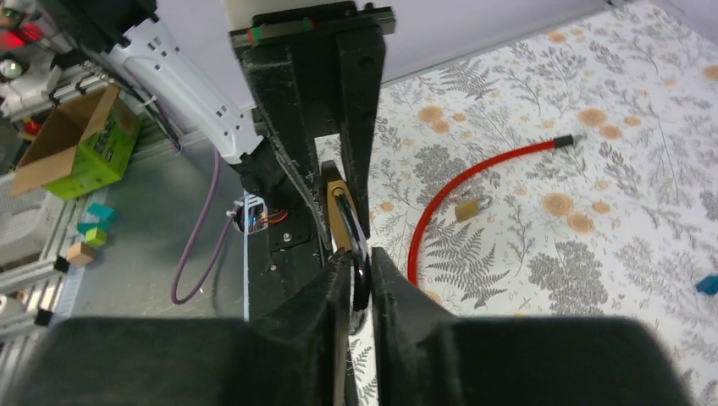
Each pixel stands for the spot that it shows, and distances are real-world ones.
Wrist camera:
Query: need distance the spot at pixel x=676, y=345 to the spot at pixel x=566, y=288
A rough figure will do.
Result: Roughly 12 cm.
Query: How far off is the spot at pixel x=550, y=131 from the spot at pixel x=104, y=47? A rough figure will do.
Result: Roughly 63 cm.
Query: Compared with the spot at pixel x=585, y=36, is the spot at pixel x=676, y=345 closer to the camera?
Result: Yes.
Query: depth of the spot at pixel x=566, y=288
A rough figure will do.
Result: Roughly 46 cm.
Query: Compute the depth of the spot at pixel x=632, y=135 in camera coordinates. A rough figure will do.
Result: Roughly 55 cm.
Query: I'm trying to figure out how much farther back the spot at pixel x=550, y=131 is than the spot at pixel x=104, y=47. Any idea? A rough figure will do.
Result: Roughly 19 cm.
